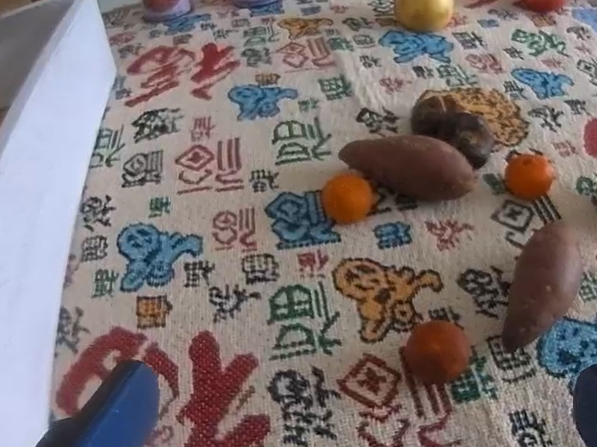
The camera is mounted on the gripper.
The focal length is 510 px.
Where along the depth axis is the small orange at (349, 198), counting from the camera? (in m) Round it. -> 0.31
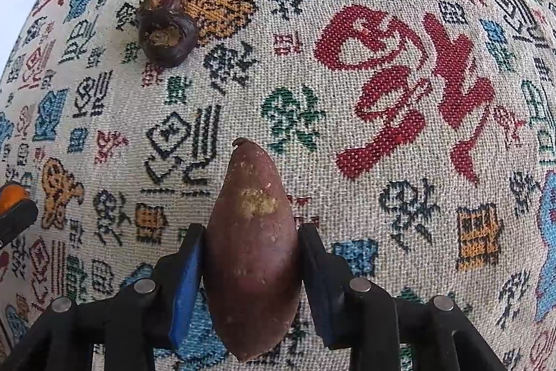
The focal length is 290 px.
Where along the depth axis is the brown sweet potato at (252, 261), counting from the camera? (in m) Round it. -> 0.09
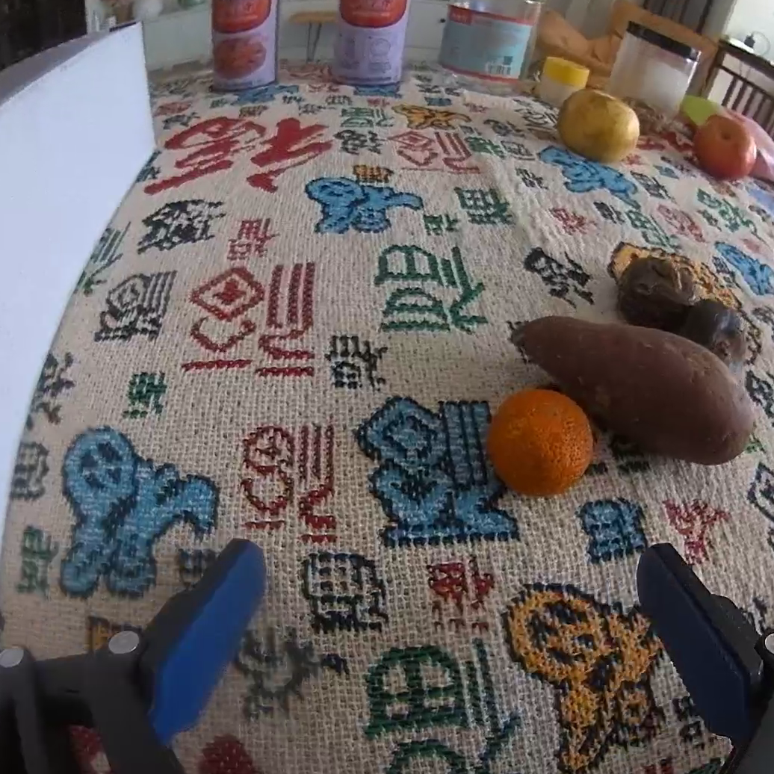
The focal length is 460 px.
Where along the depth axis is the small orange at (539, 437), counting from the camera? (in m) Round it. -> 0.13
